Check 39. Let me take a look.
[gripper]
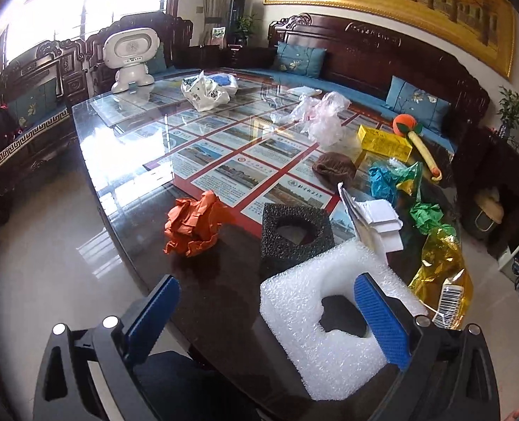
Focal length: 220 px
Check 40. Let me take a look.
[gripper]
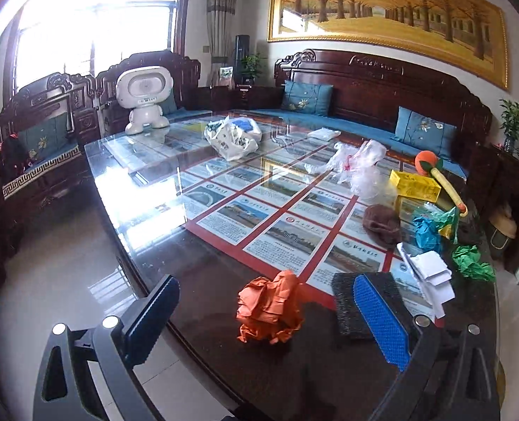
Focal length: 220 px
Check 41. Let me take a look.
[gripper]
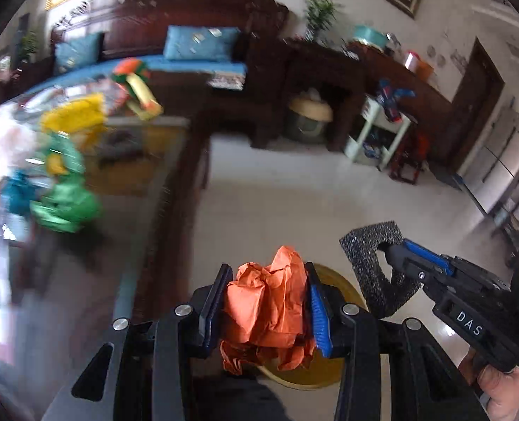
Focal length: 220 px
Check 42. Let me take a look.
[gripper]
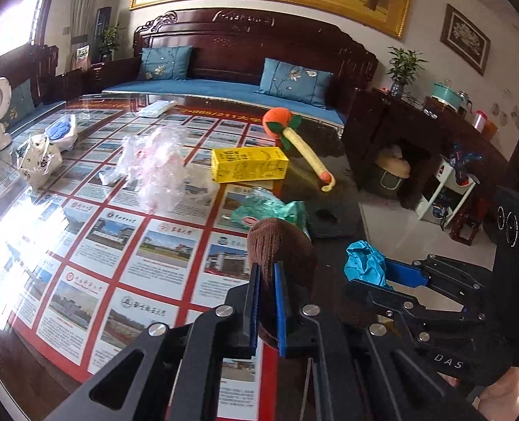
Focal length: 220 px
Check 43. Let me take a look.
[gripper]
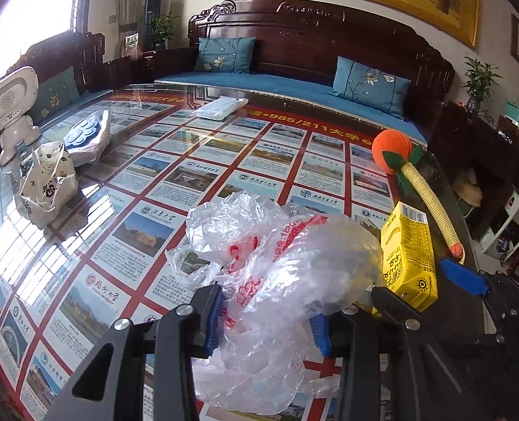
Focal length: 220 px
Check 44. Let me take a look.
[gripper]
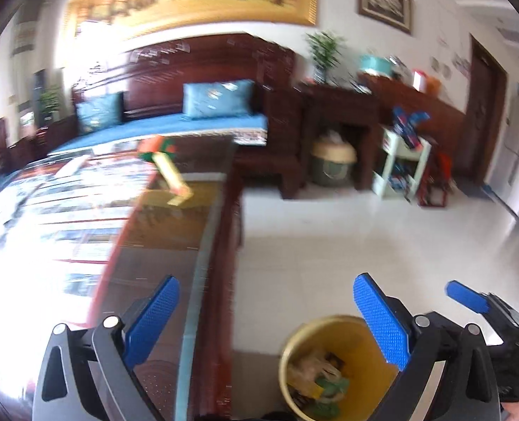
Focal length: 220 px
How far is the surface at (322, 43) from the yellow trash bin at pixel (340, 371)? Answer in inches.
75.7 in
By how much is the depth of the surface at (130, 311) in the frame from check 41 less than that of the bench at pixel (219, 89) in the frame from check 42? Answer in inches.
44.2 in
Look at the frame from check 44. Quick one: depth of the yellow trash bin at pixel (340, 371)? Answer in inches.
18.4 in
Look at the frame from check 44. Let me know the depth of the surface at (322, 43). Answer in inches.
48.6 in
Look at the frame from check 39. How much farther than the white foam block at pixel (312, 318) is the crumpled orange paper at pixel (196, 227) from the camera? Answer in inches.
2.4 in
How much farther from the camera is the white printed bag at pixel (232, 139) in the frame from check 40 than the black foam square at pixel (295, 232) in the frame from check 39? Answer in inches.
10.5 in
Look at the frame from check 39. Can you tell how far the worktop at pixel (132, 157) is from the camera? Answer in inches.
11.8 in
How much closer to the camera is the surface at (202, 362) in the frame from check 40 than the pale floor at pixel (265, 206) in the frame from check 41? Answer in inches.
32.4 in
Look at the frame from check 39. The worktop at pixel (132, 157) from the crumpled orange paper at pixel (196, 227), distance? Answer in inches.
9.1 in
